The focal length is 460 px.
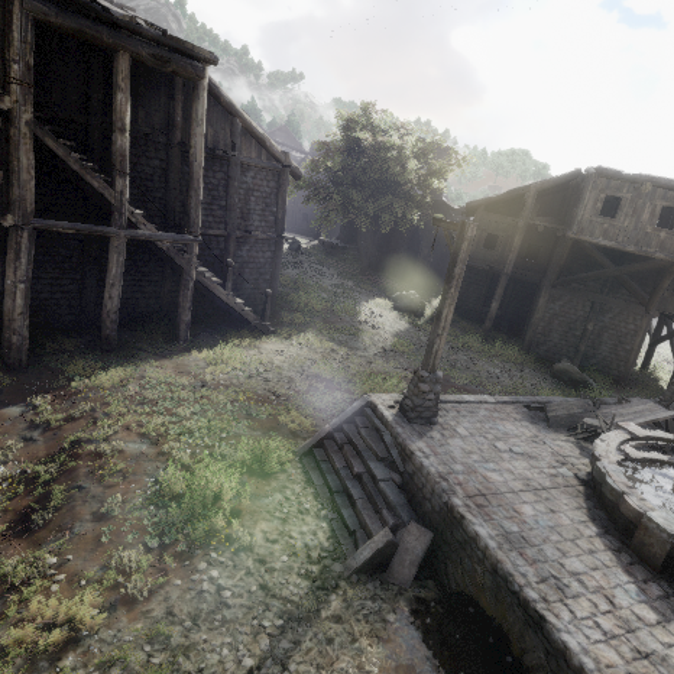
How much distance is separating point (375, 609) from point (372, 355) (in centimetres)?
1242

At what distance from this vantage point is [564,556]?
7446 millimetres

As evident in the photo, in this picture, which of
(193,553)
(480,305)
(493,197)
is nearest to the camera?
(193,553)

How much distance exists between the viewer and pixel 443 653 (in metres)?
7.18

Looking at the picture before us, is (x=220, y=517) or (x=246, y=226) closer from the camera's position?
(x=220, y=517)

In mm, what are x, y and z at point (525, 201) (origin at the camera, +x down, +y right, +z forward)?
(-6982, 9775, 23004)

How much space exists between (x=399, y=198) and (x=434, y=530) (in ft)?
87.5

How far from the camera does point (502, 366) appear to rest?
21447 millimetres

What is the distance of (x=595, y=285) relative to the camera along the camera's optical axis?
2233 cm

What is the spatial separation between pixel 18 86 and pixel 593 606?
15872 mm

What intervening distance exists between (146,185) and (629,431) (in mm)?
16622

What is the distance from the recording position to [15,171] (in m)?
12.2

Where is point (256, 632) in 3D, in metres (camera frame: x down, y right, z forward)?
(4.40, -1.16, 7.08)

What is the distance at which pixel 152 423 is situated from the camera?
11.7m

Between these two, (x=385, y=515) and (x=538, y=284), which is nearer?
(x=385, y=515)

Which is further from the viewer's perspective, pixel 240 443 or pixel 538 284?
pixel 538 284

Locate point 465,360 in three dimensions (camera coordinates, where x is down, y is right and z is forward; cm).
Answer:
(112, 614, 2154)

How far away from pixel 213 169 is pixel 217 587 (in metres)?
14.8

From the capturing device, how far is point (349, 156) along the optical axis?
28.0 metres

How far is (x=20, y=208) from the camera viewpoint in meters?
12.4

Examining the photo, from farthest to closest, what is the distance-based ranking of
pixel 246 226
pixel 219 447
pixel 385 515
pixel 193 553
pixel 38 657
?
pixel 246 226
pixel 219 447
pixel 385 515
pixel 193 553
pixel 38 657

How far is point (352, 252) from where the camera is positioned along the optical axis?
128 feet

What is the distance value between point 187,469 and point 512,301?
24.0 metres
